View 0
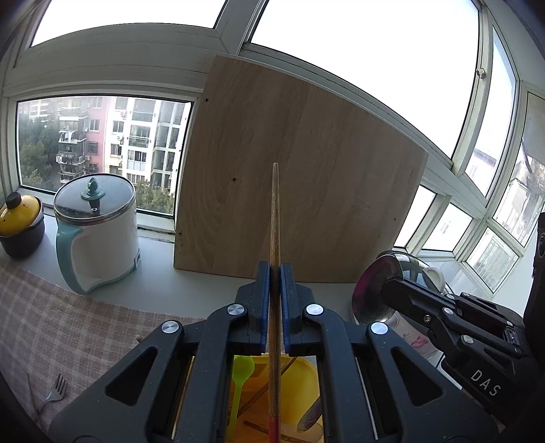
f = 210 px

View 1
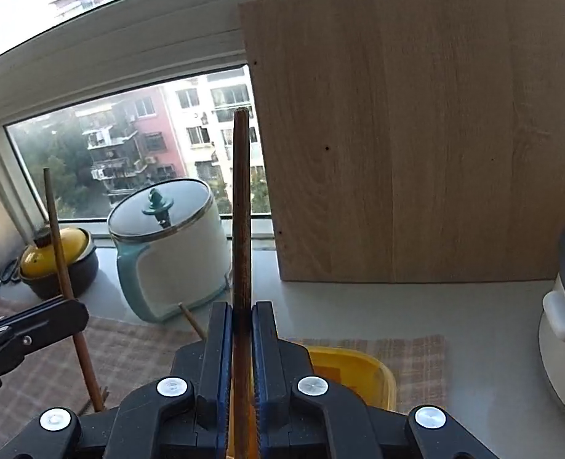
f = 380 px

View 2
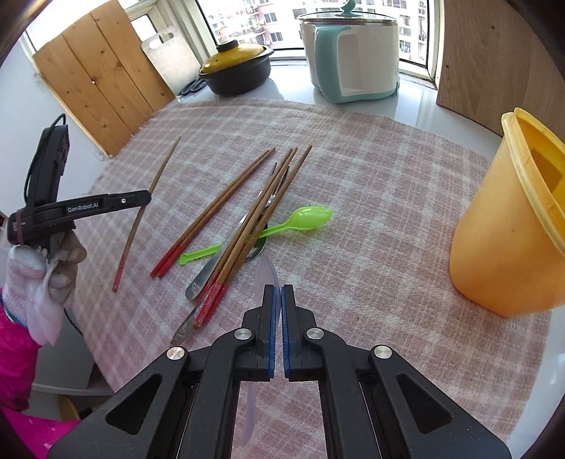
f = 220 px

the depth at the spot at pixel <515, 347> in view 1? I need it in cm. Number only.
40.3
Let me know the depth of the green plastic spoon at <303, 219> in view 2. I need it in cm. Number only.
20.0
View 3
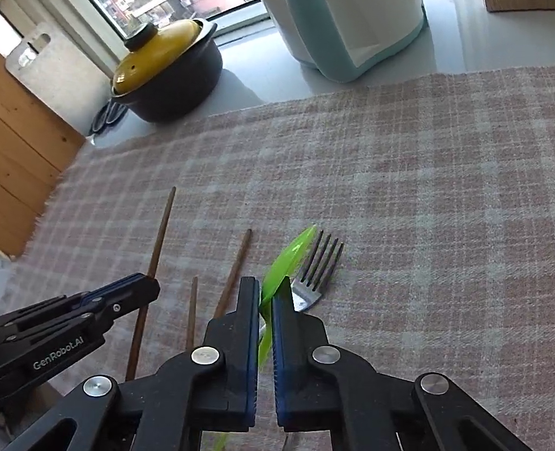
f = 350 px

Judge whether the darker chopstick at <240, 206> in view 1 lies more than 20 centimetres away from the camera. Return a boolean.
False
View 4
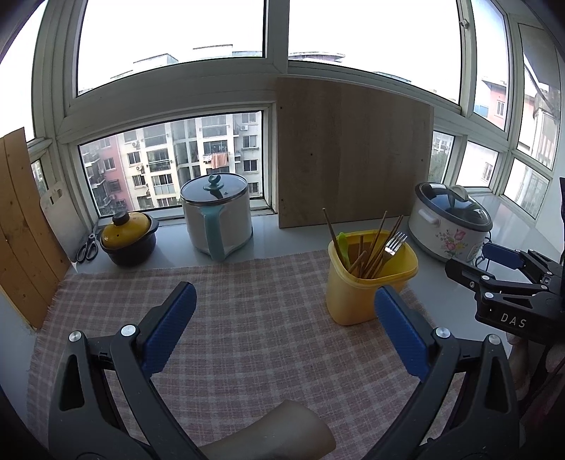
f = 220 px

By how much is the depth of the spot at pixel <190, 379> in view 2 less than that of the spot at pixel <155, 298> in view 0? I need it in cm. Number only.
25.1
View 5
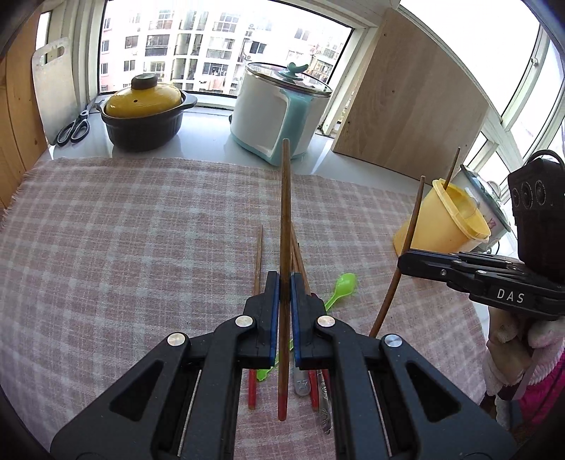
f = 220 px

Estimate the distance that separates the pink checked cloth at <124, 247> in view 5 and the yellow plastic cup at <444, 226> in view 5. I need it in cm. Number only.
41.3
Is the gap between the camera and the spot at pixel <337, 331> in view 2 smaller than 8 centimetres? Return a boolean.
False
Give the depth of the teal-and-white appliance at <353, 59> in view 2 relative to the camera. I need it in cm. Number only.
21.8
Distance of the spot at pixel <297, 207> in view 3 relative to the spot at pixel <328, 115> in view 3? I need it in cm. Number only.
10.0
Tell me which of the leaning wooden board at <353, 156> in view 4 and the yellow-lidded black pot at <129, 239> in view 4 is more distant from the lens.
leaning wooden board
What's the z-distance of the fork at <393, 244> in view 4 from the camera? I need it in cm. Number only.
34.6
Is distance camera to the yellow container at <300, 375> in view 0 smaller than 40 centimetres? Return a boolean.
True
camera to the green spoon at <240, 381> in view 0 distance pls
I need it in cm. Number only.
15.6
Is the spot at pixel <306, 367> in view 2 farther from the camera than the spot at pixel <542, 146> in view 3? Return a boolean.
False
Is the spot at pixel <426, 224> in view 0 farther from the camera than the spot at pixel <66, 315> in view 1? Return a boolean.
True
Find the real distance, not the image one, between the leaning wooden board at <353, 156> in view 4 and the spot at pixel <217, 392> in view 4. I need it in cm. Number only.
62.6
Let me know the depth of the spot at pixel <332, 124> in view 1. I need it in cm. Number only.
46.5
